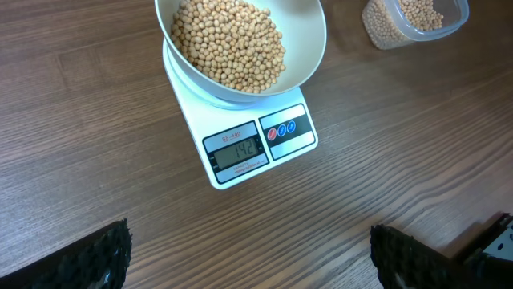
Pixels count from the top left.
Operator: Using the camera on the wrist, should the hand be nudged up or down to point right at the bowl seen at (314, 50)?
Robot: Up
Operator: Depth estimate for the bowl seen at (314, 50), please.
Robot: 0.271 m
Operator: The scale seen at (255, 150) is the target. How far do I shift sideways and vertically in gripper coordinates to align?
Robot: Left 0.002 m; down 0.070 m
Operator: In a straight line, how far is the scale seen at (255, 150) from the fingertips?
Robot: 0.217 m
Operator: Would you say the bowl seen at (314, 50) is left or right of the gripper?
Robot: Right
